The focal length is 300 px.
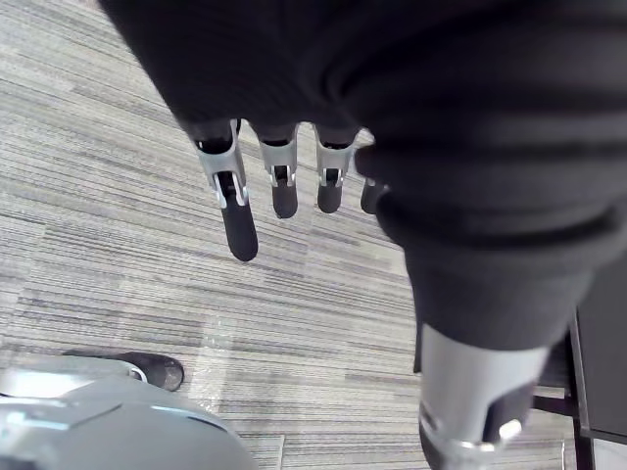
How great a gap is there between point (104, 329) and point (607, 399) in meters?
0.92

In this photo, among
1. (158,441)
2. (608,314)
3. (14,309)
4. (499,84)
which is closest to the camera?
(499,84)

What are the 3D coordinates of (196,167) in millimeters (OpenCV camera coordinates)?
(-235, -148, 562)

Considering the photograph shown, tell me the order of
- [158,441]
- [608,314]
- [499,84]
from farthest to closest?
[608,314], [158,441], [499,84]

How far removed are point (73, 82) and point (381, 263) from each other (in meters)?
0.69

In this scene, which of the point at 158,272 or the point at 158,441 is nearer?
the point at 158,441

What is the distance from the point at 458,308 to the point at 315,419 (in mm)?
616

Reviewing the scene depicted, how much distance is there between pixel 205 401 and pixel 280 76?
1.863ft

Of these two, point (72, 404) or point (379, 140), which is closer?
point (379, 140)

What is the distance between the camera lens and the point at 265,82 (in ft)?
0.24

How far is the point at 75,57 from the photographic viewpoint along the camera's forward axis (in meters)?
0.51

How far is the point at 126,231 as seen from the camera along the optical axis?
49.8 centimetres

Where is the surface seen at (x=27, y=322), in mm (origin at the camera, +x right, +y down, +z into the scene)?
(-424, 110, 429)

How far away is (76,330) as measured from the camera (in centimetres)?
45.3

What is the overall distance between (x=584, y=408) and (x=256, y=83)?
861 millimetres

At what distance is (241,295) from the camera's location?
1.830 feet

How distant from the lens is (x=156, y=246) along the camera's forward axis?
513 mm

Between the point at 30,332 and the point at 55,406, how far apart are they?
0.42 metres

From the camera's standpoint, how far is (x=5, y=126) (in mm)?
450

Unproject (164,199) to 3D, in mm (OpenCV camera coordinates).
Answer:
(-278, -84, 529)

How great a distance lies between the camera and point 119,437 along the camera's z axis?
0.448 feet

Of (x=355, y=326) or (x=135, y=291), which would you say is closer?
(x=135, y=291)

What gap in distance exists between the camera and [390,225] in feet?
0.23
